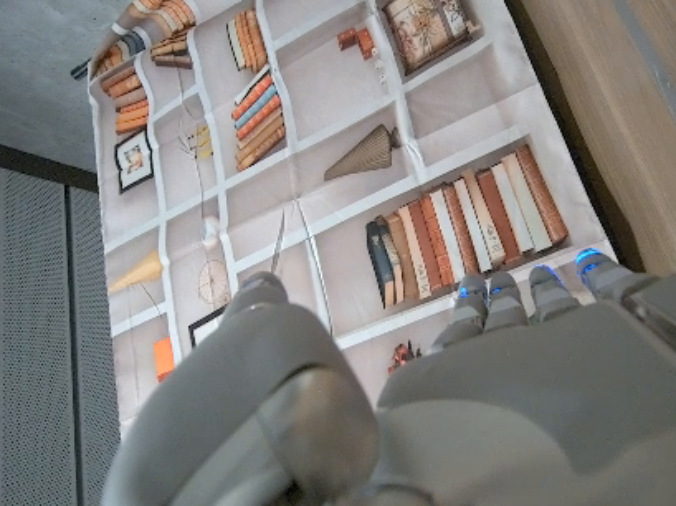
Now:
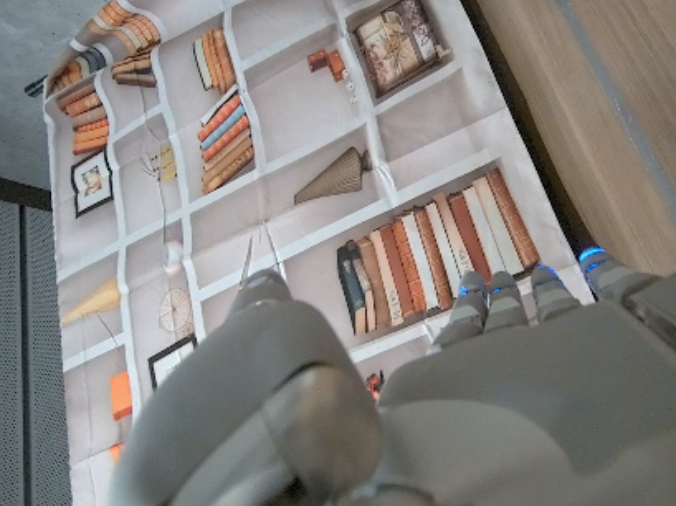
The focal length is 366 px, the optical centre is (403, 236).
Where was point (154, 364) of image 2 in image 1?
[194, 331]
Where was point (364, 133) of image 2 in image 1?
[393, 110]
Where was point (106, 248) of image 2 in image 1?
[148, 223]
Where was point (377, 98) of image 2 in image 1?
[406, 75]
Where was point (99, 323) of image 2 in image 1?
[143, 292]
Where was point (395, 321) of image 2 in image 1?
[423, 294]
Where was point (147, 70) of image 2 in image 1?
[184, 51]
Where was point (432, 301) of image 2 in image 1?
[459, 276]
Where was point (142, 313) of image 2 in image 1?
[183, 283]
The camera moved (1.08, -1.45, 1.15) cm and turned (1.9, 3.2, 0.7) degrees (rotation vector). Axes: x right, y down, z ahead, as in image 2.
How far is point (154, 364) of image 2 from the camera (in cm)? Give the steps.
Same point in image 1: (194, 331)
Lens distortion: small, but non-square pixels can throw off triangulation
Estimated depth: about 58.5 cm
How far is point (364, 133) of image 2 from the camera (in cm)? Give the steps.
Same point in image 1: (393, 110)
Lens distortion: small, but non-square pixels can throw off triangulation
Estimated depth: about 57.4 cm
